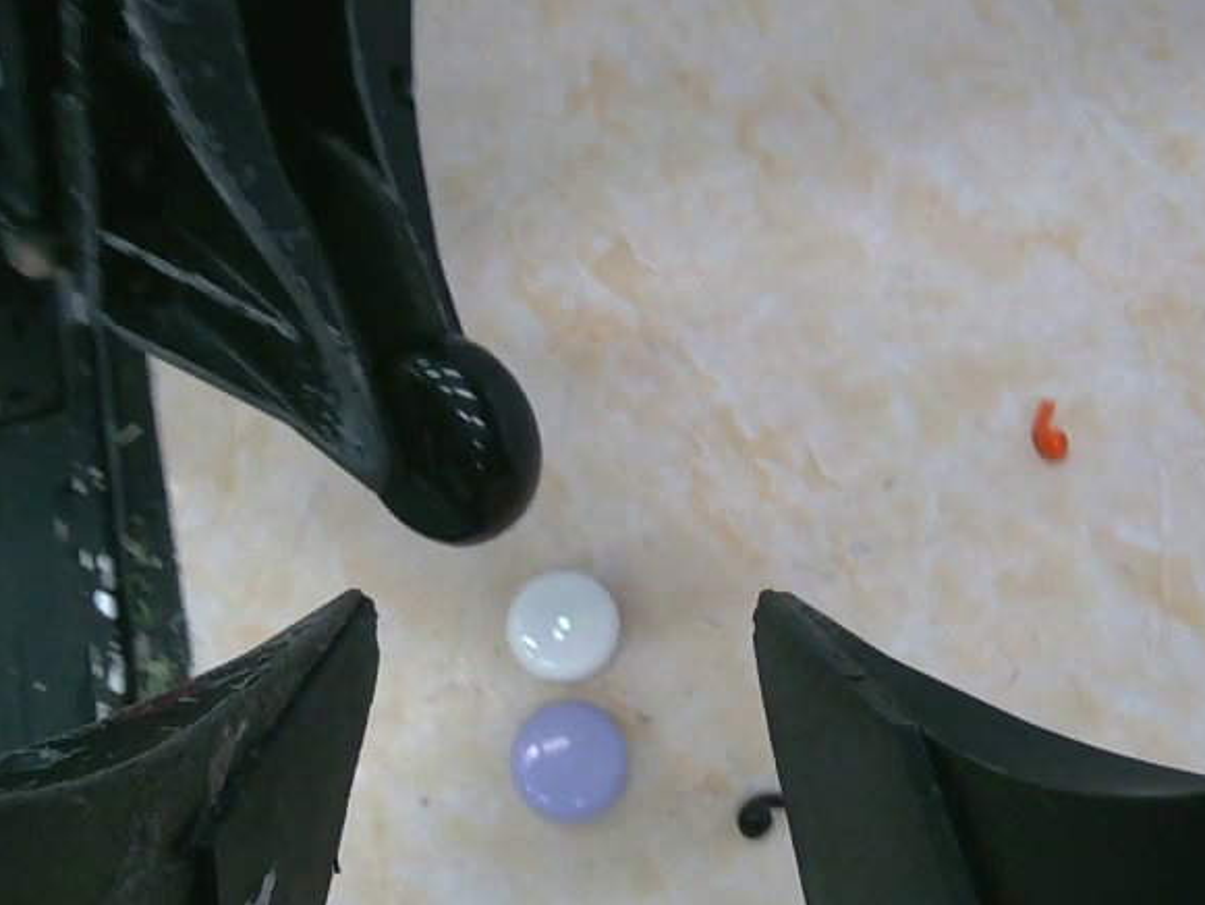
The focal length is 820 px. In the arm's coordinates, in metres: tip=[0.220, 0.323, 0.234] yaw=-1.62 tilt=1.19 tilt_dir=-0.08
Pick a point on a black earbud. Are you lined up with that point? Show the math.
Black earbud: at (758, 818)
Going straight down, the gripper lands at: (533, 701)
Gap right in the picture ~ 0.098 m
Gap up in the picture ~ -0.049 m
Picture right, in the arm's axes = (cos(yaw), sin(yaw)) = (cos(-1.62), sin(-1.62)) = (-0.049, -0.999)
Picture up, in the arm's axes = (-sin(yaw), cos(yaw)) = (0.999, -0.049)
Move = gap right * picture right + gap up * picture up = 0.098 * (-0.049, -0.999) + (-0.049) * (0.999, -0.049) = (-0.054, -0.096) m
Target = tip + move = (0.220, 0.323) + (-0.054, -0.096) = (0.166, 0.227) m
Distance to move = sqrt((-0.054)**2 + (-0.096)**2) = 0.110 m
Lined up (within 0.02 m)? 0.110 >= 0.02, so no
